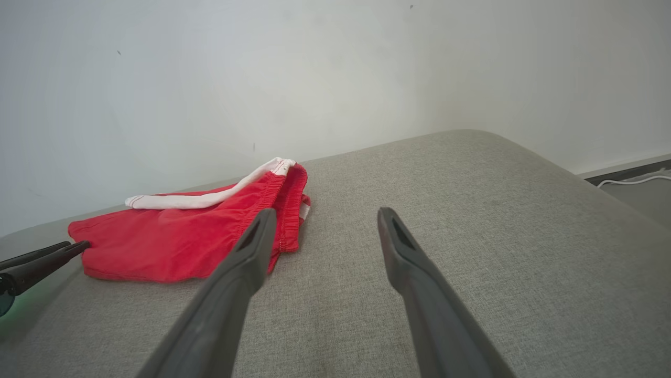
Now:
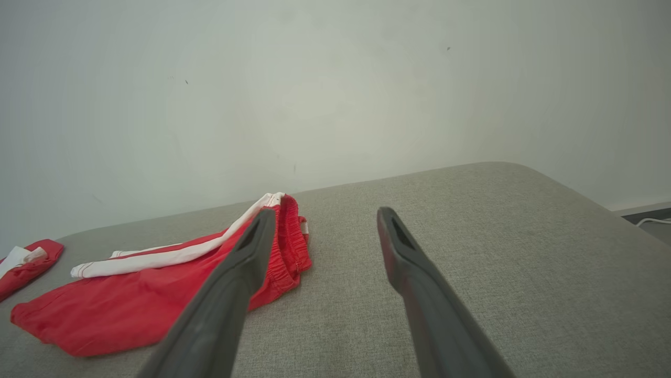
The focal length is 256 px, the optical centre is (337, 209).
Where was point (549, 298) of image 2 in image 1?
[515, 273]
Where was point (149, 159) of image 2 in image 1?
[85, 144]
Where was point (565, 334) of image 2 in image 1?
[532, 313]
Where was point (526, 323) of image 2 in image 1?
[490, 304]
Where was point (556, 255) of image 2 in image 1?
[522, 225]
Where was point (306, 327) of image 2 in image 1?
[253, 327]
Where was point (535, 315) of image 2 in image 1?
[500, 293]
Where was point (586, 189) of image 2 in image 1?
[551, 154]
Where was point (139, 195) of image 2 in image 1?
[80, 185]
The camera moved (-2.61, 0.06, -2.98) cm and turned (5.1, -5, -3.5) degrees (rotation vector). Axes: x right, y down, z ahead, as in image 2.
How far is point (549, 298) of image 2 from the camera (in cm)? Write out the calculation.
Match in image 1: (515, 273)
Lens distortion: small
Without the rotation = (515, 273) rotated by (-5.1, 5, 3.5) degrees = (551, 316)
Shift in y = 316 - 298 = 18 px
Pixels from centre = 316 - 209 = 107 px
Depth = (focal length · move down - pixels from centre · move ahead) / shift = (256 · 0.06 - 107 · (-2.98)) / 18 = (15.36 - (-318.86)) / 18 = 334.22 / 18 = 18.6 cm
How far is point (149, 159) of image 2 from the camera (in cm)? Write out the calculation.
Match in image 1: (85, 144)
Lens distortion: too large to triangulate
Depth by eye ≈ 61.0 cm
